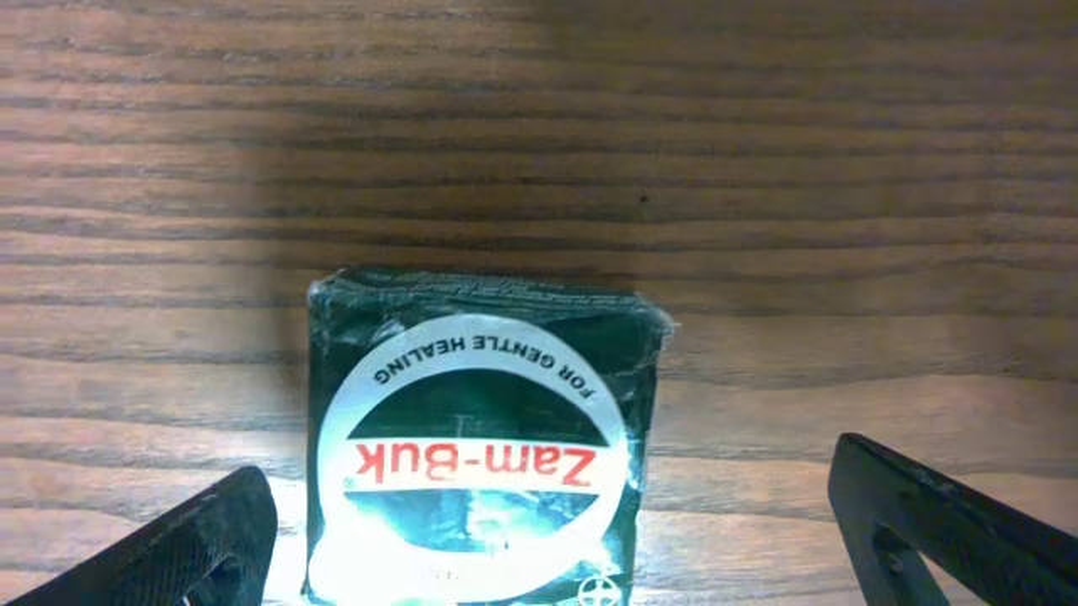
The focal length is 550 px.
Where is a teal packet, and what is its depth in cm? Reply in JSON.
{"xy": [484, 372], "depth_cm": 9.6}
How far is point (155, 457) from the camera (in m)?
0.12
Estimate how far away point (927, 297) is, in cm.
12.6
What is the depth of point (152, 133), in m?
0.11
